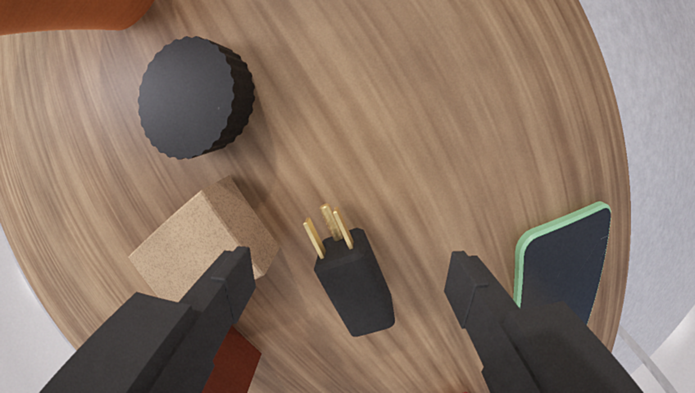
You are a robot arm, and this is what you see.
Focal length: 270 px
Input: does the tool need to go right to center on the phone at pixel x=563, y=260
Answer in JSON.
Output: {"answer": true}
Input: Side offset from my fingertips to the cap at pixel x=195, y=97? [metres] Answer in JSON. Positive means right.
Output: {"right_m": -0.062}
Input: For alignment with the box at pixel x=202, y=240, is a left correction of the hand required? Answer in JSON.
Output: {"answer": true}
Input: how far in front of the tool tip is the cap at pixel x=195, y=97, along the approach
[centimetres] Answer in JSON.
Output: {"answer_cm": 1.5}
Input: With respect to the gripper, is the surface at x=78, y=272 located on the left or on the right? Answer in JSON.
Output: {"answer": "left"}
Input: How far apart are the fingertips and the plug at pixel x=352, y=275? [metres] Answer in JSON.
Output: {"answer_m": 0.011}
